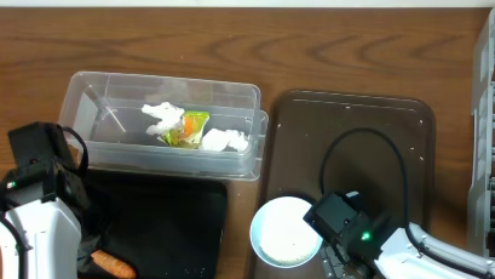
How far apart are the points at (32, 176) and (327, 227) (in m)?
0.34
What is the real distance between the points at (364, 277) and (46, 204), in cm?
34.4
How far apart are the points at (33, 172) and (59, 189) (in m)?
0.04
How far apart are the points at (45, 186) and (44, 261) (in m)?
0.09
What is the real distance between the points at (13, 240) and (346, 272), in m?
0.45
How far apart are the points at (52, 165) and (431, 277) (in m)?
0.40
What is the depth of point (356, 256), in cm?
65.4
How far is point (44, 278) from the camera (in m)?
0.47
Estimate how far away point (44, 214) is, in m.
0.52
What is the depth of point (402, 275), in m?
0.60
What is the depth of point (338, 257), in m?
0.82
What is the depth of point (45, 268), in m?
0.48
